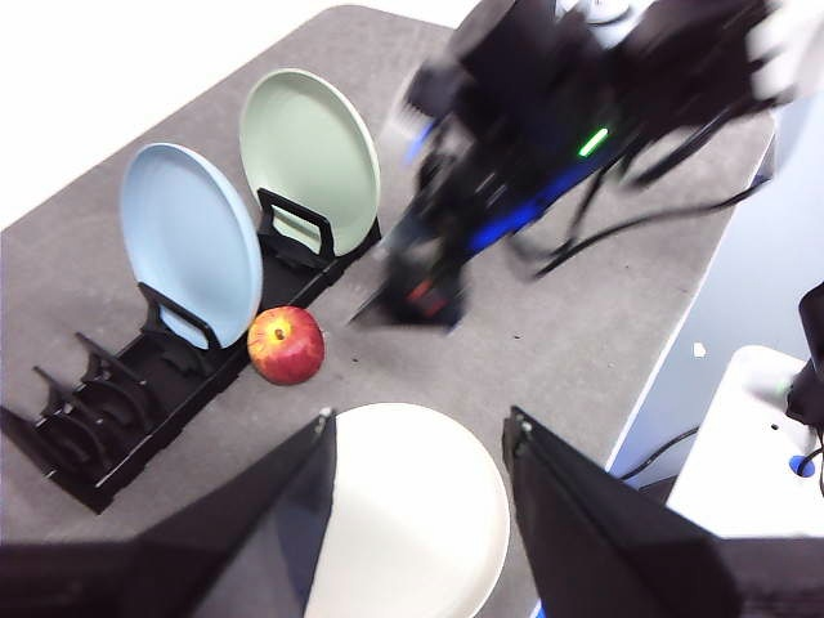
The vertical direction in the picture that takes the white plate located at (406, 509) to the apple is up.
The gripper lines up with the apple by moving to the left.
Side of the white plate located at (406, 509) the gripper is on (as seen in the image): right
